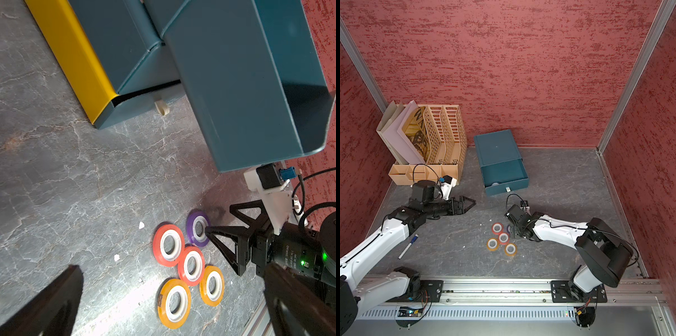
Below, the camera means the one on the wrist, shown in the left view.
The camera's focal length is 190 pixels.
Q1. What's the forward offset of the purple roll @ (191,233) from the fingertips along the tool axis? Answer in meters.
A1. 0.167 m.

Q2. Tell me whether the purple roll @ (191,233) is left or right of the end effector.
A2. Right.

